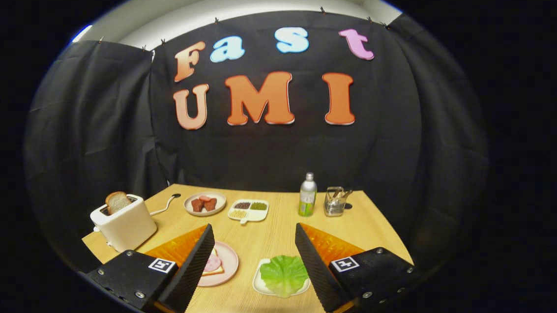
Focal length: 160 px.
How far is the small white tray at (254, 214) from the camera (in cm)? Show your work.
Actual size ~ 16.1 cm
Edge pixels: (228, 212), (267, 212)
Size in pixels = 267 - 228 = 39 px
Depth = focal length * actual size / size in pixels = 160 * 16.1 / 39 = 66.1 cm
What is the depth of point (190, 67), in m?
0.876
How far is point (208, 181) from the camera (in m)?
1.093
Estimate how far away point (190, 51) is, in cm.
84.0
